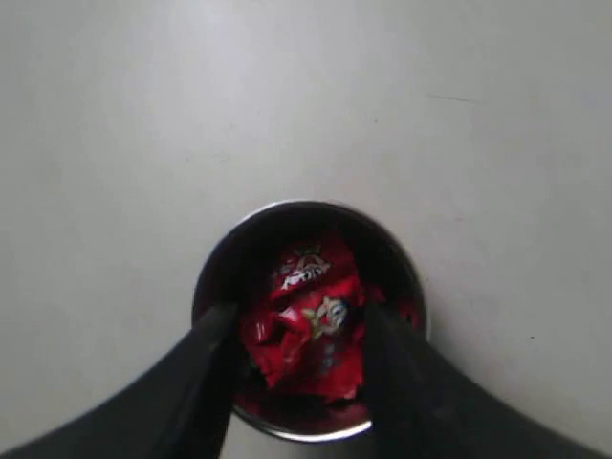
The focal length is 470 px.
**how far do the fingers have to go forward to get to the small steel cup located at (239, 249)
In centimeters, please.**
Approximately 3.1 cm.

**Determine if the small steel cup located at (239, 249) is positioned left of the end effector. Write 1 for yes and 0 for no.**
1

